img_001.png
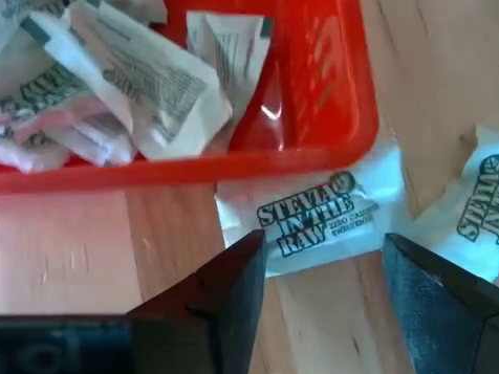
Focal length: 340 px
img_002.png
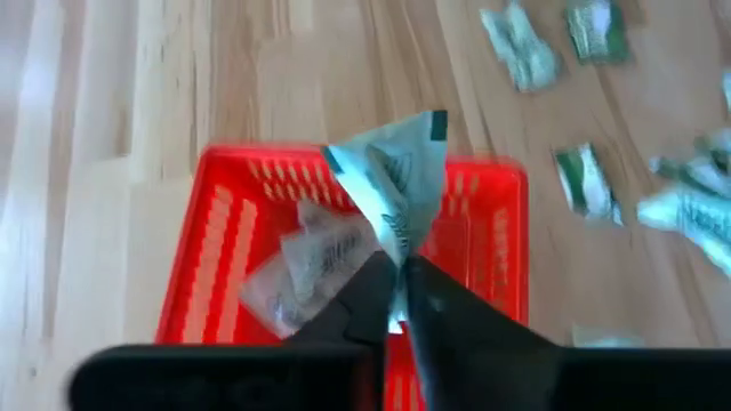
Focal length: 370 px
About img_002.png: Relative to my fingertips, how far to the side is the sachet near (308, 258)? Approximately 4 cm to the left.
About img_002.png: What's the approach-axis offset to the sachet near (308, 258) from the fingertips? Around 8 cm to go.
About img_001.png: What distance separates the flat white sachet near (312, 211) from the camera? Close to 11 cm.
